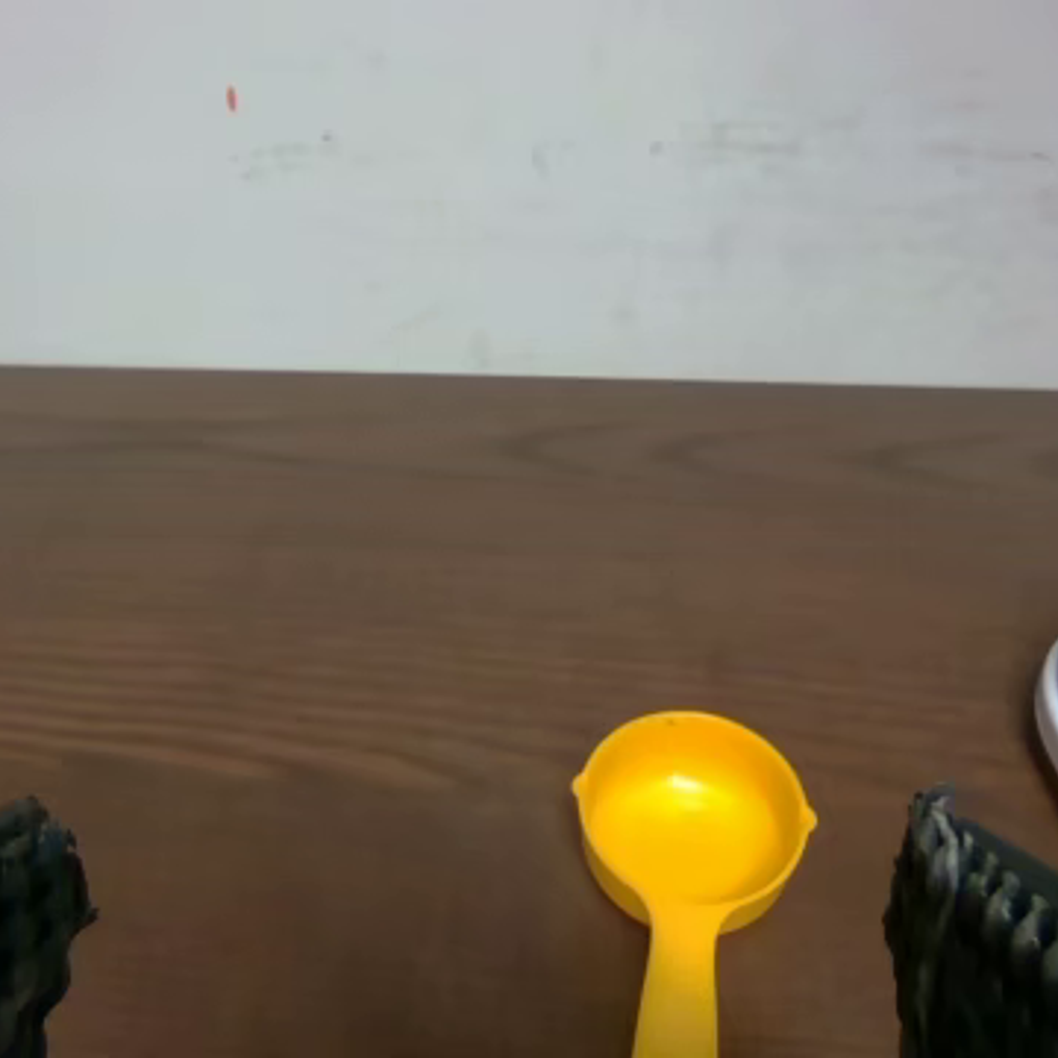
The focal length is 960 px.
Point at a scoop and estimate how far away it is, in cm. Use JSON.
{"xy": [697, 818], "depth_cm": 29.4}
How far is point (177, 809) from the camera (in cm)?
31.2
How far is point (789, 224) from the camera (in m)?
0.56
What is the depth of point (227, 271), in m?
0.59
